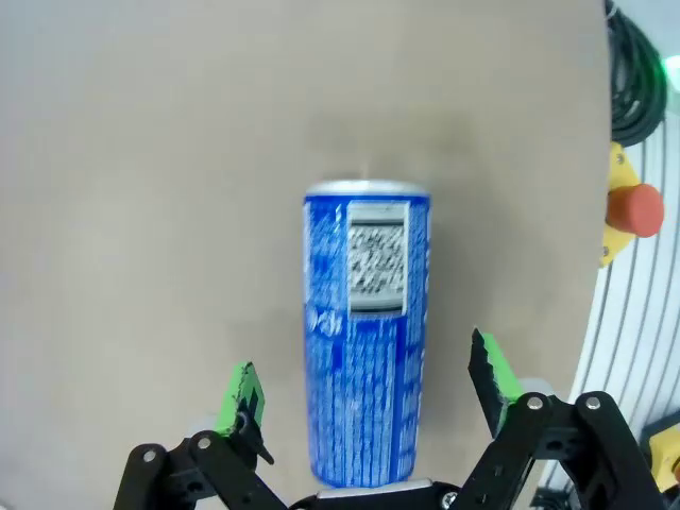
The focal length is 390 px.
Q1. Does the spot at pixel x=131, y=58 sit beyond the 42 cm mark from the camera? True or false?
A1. false

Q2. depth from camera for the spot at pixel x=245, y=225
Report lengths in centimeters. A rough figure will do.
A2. 19 cm

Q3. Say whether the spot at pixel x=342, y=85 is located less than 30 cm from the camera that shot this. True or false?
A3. true

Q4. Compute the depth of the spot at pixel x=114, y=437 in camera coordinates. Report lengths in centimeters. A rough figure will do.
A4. 21 cm

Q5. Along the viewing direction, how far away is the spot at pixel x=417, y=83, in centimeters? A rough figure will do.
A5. 17 cm

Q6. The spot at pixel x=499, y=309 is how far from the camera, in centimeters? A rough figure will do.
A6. 18 cm

